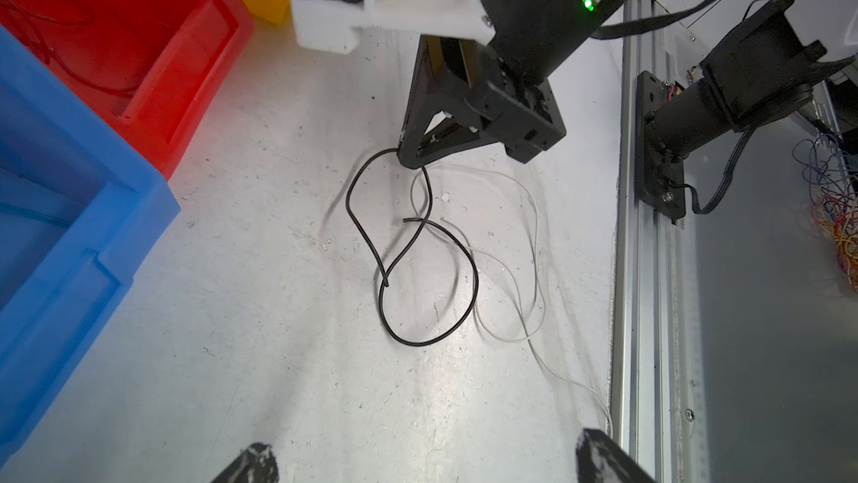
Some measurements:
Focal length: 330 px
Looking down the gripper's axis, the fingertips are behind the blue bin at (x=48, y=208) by 9.5 centimetres.
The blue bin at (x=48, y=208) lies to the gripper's left.
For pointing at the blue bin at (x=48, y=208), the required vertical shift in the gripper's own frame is up.
